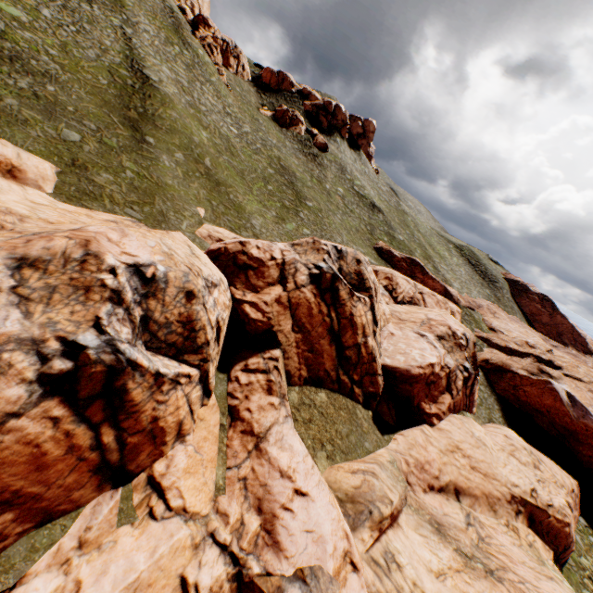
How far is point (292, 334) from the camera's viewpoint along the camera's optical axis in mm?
20500

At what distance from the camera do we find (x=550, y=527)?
22.1 metres

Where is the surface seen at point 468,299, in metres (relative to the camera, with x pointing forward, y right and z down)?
(53.31, 30.90, 0.58)

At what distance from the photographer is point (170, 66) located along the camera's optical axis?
124 feet

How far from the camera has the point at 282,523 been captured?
1328 cm

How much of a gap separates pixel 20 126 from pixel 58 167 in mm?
3806

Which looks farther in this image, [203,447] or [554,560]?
[554,560]

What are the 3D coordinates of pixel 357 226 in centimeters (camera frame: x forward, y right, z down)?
(4903, 1004, -1157)

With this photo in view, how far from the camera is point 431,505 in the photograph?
19.6 m

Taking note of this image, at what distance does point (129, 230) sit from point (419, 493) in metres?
23.9

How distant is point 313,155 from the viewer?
179 feet

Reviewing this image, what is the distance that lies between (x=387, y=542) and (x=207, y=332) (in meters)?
14.5

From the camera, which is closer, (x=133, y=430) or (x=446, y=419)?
(x=133, y=430)

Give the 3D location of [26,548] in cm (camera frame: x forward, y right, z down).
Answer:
(978, -891, 833)

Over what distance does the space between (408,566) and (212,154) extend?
124 feet

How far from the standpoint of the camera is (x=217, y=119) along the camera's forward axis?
39.9 m

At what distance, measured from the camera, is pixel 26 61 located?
23.6m

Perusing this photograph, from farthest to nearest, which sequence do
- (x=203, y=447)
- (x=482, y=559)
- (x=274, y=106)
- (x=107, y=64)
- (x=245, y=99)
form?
(x=274, y=106) > (x=245, y=99) > (x=107, y=64) > (x=482, y=559) > (x=203, y=447)

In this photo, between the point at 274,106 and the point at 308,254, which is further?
the point at 274,106

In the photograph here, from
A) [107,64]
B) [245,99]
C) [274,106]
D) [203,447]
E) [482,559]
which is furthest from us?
[274,106]

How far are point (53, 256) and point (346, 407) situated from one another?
19.4 metres

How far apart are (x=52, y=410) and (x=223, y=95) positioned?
165 ft

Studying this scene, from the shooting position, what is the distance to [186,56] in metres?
42.4
